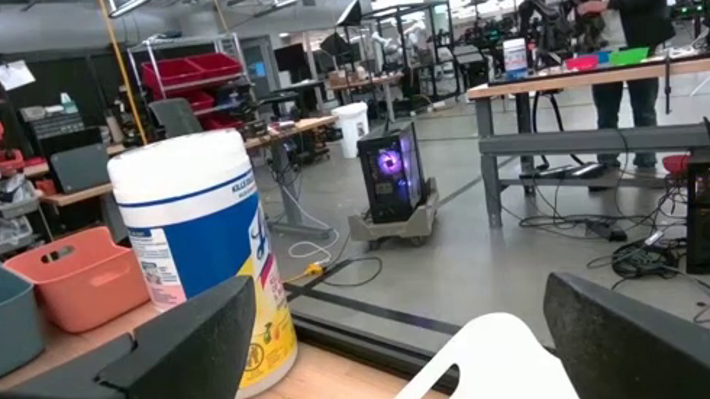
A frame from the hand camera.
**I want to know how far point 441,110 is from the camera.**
Around 498.2cm

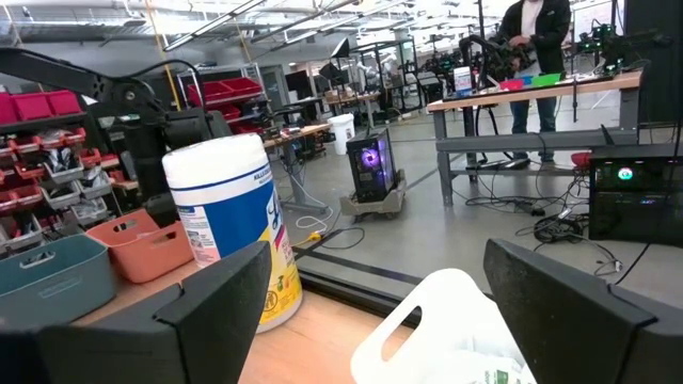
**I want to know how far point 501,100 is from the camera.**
Around 167.5cm

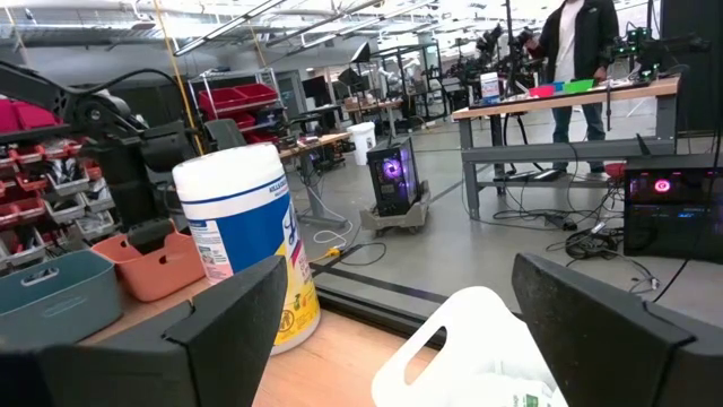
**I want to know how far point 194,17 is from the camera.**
Around 368.5cm

